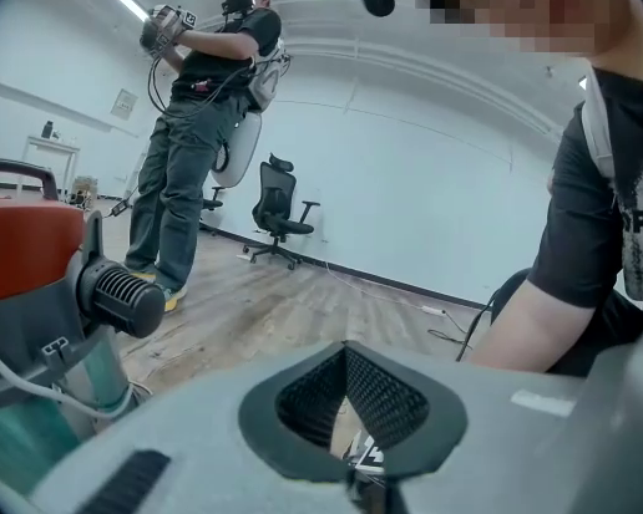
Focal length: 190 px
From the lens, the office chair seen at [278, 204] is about 7.4 ft away.
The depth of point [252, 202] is 8.9 ft.
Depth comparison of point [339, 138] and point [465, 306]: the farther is point [339, 138].
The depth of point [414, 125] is 6.9 ft.
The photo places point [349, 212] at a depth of 7.9 ft.
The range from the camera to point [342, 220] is 8.0 ft.
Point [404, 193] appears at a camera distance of 7.4 ft.
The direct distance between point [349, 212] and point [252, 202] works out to 4.8 ft.
